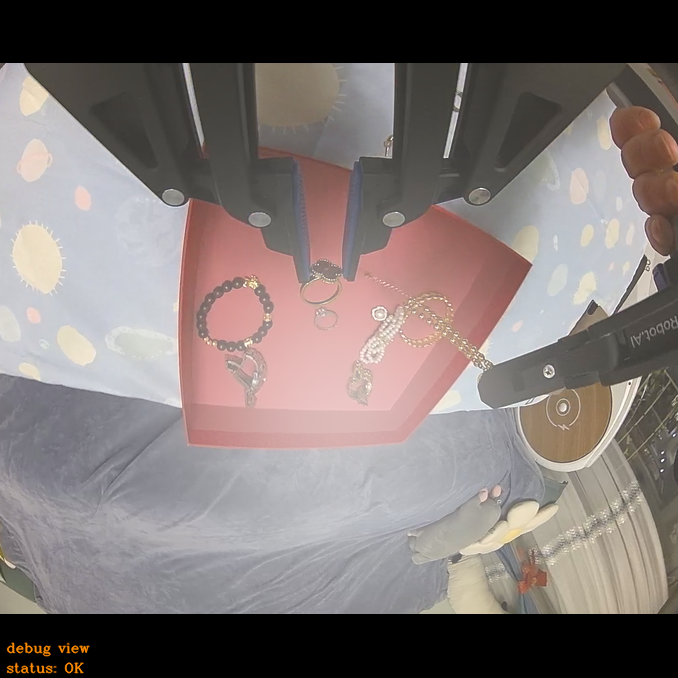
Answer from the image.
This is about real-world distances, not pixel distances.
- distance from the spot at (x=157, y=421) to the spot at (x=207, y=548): 43.2 centimeters
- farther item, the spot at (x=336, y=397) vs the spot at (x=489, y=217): The spot at (x=336, y=397)
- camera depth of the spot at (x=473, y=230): 21.0 centimeters
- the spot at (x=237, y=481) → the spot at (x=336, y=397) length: 44.3 centimeters
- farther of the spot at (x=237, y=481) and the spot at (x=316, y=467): The spot at (x=316, y=467)
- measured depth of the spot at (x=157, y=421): 55.7 centimeters
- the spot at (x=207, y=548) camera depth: 60.2 centimeters
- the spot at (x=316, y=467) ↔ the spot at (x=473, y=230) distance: 64.3 centimeters
